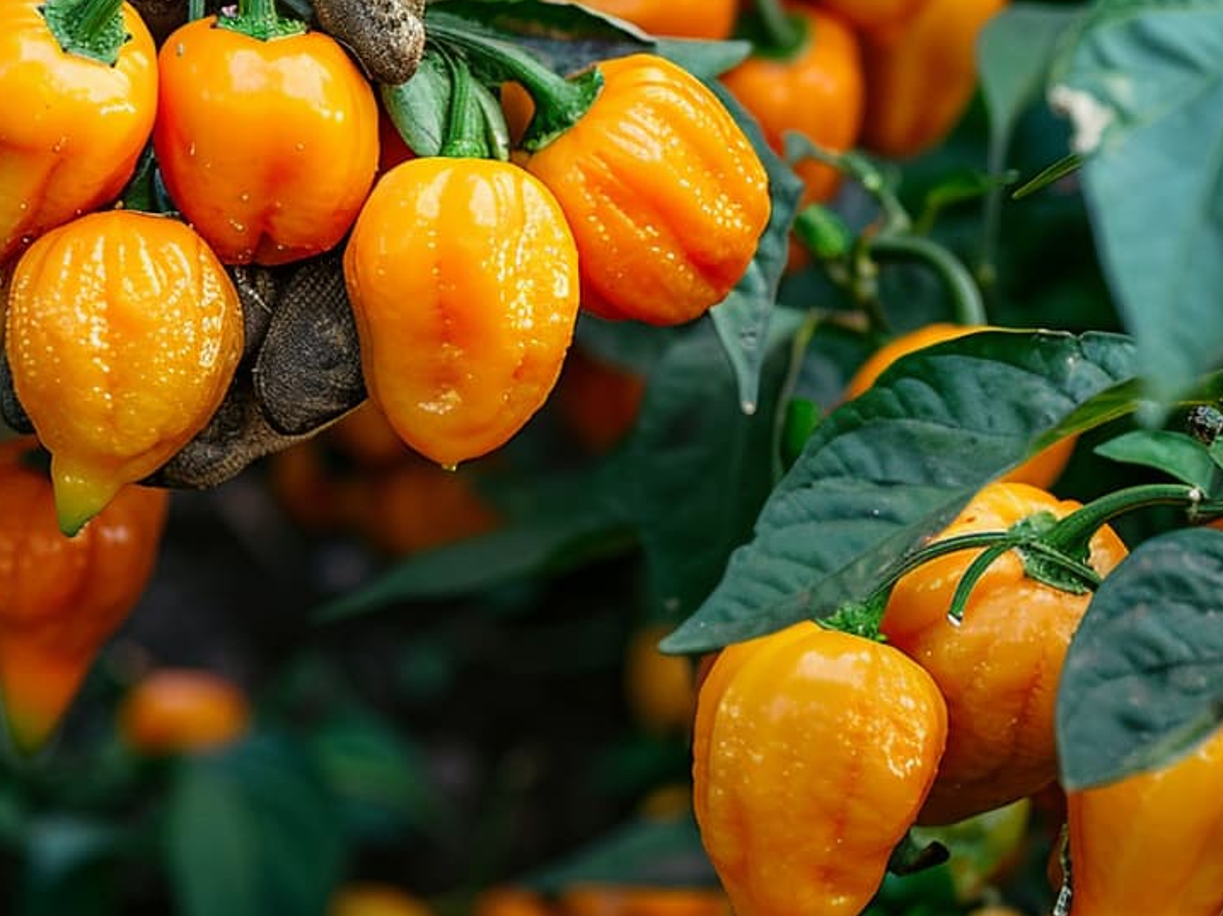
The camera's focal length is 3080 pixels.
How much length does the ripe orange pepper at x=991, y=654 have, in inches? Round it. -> 3 in.
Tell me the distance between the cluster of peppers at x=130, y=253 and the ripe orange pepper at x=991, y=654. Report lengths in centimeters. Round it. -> It comes to 19 cm.
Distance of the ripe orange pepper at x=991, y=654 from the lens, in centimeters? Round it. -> About 61 cm from the camera.
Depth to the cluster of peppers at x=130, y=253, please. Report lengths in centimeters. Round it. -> It's roughly 61 cm from the lens.
